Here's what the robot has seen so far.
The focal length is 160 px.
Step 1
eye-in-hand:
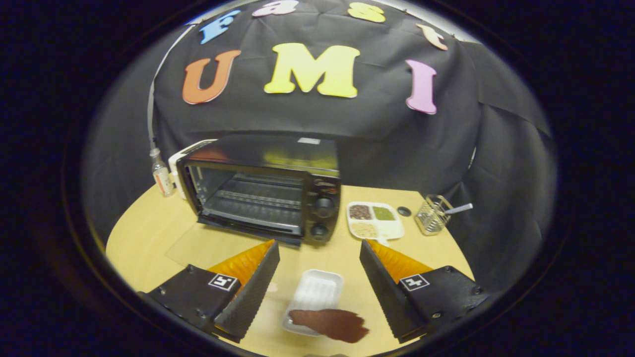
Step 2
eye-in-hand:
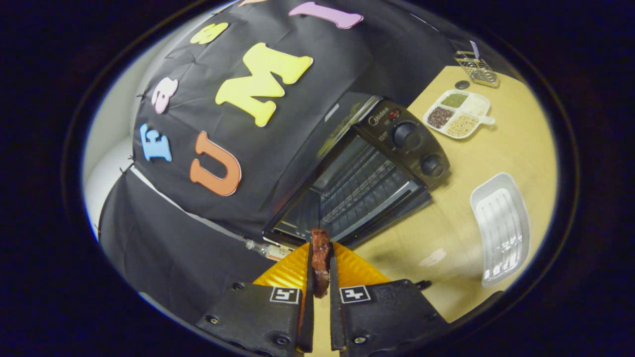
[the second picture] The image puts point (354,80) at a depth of 44.6 centimeters.
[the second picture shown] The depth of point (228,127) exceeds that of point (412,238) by 32.7 centimeters.
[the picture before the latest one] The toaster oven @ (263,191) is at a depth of 43.2 centimeters.
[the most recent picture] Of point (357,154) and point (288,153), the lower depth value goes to point (357,154).
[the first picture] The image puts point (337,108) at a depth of 54.7 centimeters.
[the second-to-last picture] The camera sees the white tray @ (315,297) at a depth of 19.4 centimeters.
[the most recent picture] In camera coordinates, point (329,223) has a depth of 37.7 centimeters.
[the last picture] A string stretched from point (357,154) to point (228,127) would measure 53.5 centimeters.
